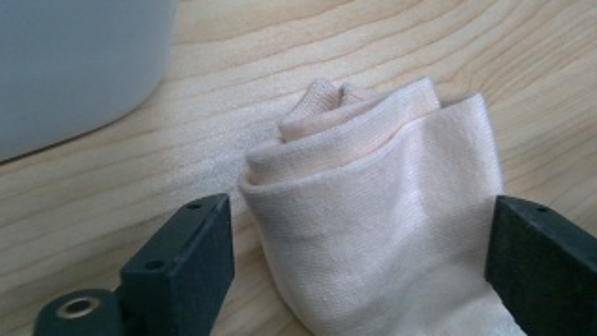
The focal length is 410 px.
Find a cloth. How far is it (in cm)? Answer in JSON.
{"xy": [372, 184], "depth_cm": 8.6}
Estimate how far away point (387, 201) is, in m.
0.090
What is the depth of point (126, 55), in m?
0.095
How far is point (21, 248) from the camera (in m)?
0.100
